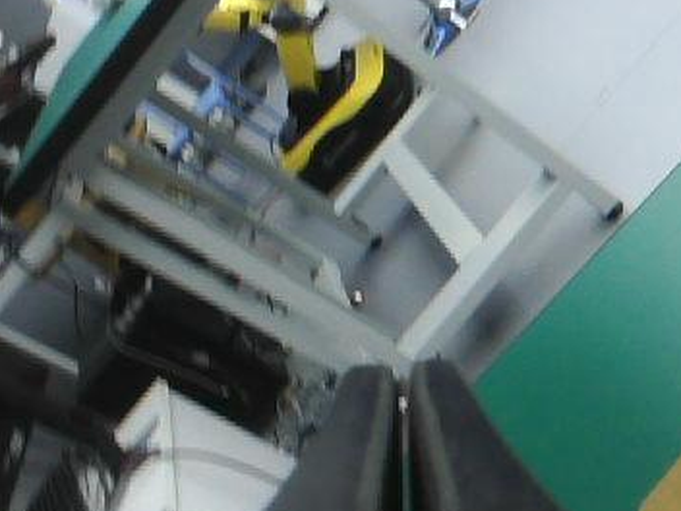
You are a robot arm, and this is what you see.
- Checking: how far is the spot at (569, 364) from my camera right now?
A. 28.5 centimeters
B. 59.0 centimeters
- B
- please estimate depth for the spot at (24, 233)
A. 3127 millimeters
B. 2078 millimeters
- B
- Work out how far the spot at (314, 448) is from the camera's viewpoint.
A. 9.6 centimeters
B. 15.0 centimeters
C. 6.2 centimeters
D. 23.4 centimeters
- A
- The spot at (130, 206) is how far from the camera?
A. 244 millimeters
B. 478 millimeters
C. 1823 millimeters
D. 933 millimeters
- C
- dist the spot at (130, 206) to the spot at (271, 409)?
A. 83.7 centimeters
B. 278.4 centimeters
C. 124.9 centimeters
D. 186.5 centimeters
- A
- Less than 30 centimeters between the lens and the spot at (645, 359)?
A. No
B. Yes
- A
